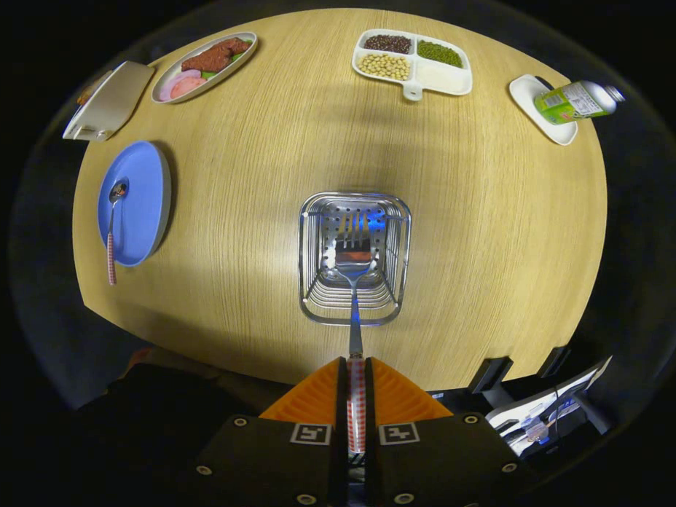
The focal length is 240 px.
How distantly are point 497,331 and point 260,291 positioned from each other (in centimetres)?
33.0

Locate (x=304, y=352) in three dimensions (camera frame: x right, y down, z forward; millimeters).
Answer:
(-47, 152, 294)

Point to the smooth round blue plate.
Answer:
(142,203)

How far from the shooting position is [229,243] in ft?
0.877

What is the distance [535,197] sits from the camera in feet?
0.738

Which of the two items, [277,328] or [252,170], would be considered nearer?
[252,170]

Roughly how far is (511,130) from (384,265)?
0.270 m

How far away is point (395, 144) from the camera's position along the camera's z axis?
0.230 metres

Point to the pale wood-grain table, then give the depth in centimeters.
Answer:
(488, 234), 24.2 centimeters

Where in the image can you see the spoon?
[111, 226]

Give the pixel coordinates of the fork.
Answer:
[354, 273]

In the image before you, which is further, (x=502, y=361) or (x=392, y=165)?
(x=502, y=361)

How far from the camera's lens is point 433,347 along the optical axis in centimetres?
28.0

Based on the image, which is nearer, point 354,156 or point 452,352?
point 354,156

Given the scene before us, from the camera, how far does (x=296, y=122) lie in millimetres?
232

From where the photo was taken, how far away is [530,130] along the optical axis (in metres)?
0.203

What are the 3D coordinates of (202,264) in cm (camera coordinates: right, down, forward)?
(-17.8, 1.5, 27.7)

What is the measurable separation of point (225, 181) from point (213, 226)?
0.211ft

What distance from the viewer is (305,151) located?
0.784 feet

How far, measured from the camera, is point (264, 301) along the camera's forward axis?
0.281 m

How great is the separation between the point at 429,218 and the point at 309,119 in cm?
18.9
